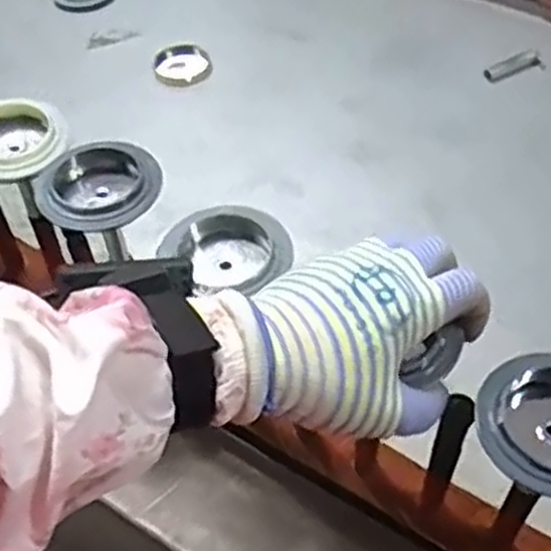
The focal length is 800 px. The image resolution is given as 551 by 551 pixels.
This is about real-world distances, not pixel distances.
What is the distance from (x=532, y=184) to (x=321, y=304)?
53.4cm

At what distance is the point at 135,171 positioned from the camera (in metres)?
0.540

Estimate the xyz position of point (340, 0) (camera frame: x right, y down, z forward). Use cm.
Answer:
(7.8, -33.1, 97.4)

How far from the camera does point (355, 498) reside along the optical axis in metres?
0.547

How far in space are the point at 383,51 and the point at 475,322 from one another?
0.545 metres

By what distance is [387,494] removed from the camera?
545 millimetres

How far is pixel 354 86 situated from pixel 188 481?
0.480 meters

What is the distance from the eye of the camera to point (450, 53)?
2.894 feet

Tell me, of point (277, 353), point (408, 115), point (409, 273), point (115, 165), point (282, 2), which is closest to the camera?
point (277, 353)

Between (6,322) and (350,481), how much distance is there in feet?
1.015

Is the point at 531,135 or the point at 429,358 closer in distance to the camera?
the point at 429,358

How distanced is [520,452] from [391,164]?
1.623 ft

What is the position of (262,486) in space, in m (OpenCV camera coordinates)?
(-0.009, 0.156, 0.588)

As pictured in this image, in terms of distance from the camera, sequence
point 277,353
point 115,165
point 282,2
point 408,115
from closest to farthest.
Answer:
1. point 277,353
2. point 115,165
3. point 408,115
4. point 282,2

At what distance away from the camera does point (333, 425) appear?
388 millimetres

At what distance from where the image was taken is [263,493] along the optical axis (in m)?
0.585

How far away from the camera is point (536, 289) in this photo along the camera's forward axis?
86.1 centimetres

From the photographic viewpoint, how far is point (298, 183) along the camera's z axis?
2.645 ft

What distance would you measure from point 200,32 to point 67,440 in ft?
2.477

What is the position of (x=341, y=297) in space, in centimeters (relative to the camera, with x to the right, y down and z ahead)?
(3.3, 1.1, 39.7)

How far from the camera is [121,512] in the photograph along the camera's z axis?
0.568m

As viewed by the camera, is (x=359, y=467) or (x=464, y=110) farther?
(x=464, y=110)

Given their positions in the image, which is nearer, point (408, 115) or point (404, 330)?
point (404, 330)
